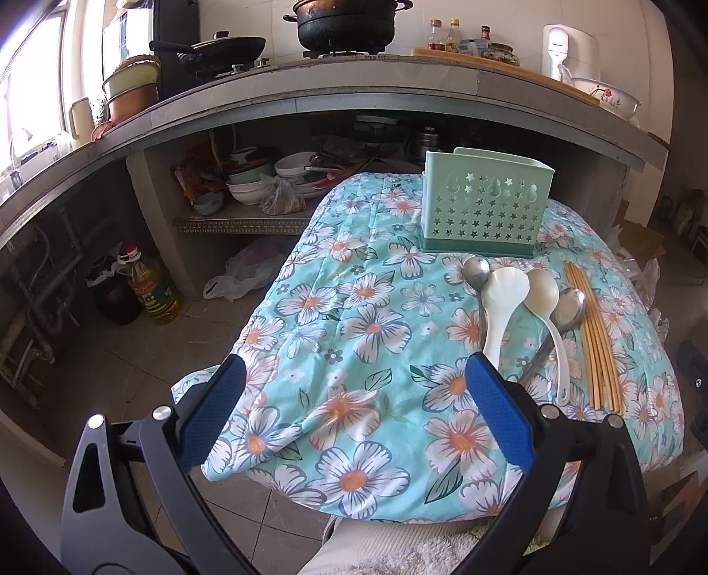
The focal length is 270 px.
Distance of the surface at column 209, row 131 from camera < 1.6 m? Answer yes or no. yes
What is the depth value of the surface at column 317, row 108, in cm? ~49.0 cm
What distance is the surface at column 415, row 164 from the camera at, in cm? ~86.1 cm
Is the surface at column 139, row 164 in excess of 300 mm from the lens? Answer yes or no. yes
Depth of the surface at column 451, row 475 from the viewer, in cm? ~15.1 cm
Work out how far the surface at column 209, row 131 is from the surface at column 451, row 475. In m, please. ~1.216 m
